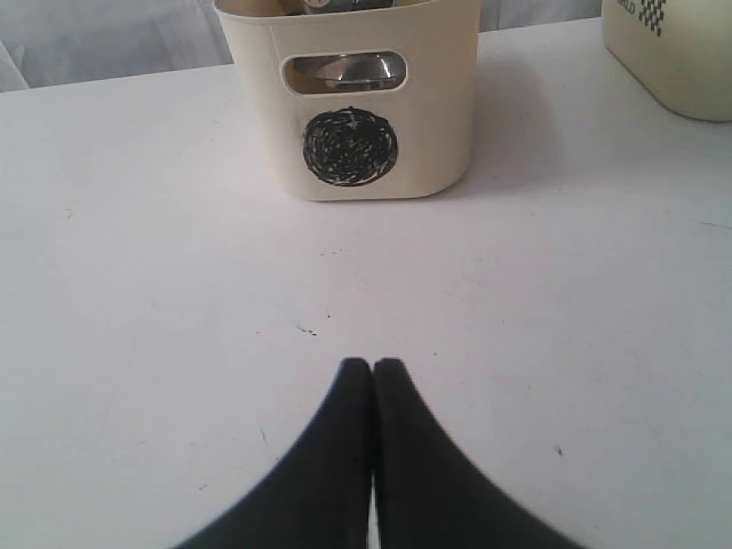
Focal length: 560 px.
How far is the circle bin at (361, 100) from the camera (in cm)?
38.7
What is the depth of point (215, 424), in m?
0.29
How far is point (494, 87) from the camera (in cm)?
56.2
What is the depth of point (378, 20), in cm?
32.6
